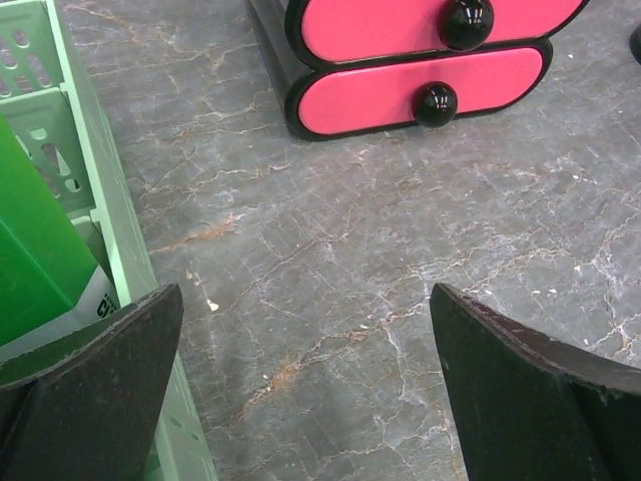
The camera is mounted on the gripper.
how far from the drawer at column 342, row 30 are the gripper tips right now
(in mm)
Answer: 163 mm in a straight line.
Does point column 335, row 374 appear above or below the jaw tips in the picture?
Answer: In the picture, point column 335, row 374 is below the jaw tips.
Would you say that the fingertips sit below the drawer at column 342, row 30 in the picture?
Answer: Yes.
